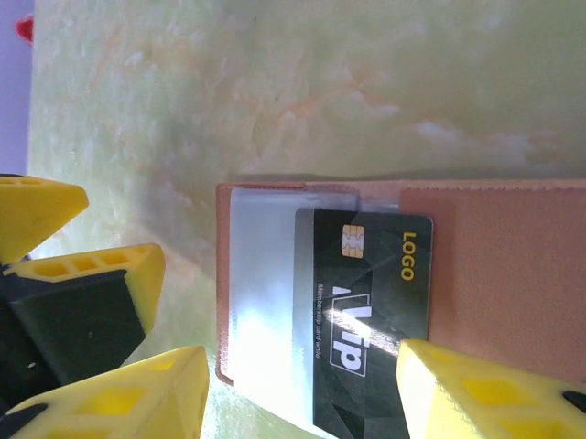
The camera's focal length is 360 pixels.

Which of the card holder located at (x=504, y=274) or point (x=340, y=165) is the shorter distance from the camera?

The card holder located at (x=504, y=274).

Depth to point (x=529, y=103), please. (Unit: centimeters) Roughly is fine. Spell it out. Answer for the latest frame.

Ten centimetres.

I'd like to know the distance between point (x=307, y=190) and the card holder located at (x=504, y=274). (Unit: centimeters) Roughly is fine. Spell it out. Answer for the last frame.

Eight centimetres.

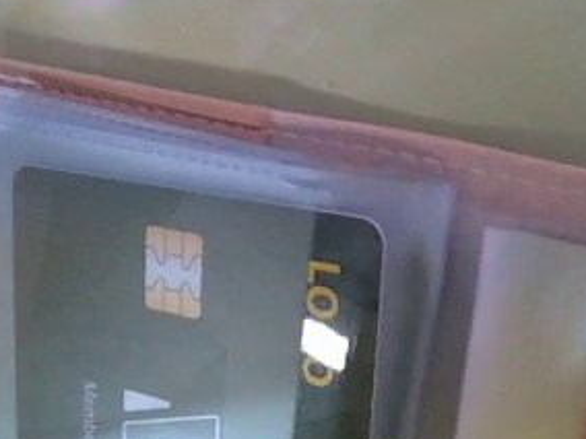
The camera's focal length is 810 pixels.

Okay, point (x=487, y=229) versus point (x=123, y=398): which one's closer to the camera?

Point (x=487, y=229).

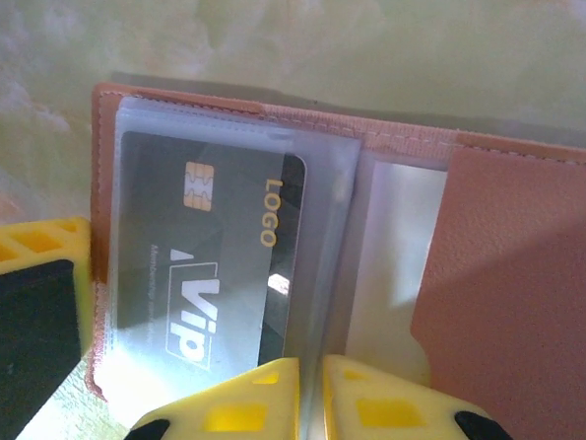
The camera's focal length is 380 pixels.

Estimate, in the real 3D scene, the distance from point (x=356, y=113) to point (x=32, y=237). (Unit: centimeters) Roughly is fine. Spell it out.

Nine centimetres.

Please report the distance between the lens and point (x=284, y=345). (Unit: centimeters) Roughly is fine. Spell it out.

Ten centimetres.

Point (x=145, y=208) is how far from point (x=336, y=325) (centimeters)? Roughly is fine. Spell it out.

Six centimetres.

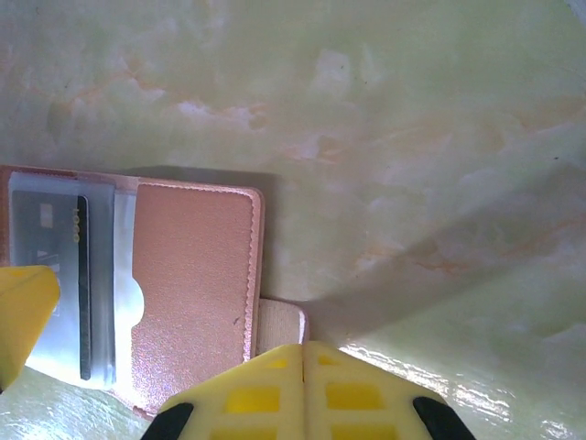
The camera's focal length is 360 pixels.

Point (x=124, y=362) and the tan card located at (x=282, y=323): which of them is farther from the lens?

Point (x=124, y=362).

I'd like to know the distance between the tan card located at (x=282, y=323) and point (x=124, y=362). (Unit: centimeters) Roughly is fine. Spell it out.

Eight centimetres.

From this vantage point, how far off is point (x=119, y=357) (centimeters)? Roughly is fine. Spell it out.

Sixteen centimetres.

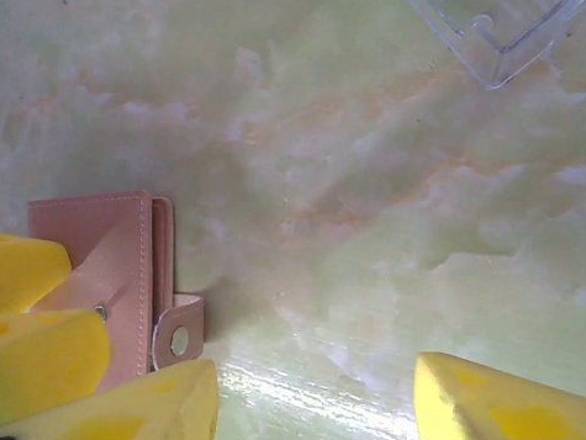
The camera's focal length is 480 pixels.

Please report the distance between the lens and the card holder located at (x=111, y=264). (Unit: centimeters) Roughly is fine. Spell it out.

Twenty-one centimetres.

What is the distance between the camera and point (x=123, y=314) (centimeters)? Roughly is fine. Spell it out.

Twenty-one centimetres.

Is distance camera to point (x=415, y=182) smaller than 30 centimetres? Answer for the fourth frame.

Yes.

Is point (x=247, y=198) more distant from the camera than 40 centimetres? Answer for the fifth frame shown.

No.

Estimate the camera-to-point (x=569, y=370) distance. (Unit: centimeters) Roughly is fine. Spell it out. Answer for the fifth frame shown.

Fifteen centimetres.

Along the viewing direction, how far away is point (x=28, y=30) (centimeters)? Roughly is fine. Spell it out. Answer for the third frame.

Thirteen centimetres.

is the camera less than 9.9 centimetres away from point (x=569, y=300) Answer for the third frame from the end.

Yes.

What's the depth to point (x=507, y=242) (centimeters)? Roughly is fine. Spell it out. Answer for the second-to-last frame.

Ten centimetres.

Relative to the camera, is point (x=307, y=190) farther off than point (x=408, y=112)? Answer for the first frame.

Yes.

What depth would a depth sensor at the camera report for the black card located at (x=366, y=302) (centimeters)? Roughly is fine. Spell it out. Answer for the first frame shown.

Twelve centimetres.

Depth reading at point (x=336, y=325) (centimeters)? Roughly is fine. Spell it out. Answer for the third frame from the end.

Nine centimetres.

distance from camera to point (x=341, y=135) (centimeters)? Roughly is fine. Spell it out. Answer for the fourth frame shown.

Twelve centimetres.

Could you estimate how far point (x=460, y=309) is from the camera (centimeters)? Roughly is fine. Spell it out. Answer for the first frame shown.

Eleven centimetres.

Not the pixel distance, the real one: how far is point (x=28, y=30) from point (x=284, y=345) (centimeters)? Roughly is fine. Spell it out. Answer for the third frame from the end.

Thirteen centimetres.

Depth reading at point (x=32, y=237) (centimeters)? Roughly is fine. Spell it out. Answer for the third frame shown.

Ten centimetres.

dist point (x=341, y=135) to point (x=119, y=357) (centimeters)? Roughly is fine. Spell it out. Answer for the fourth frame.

Fourteen centimetres.

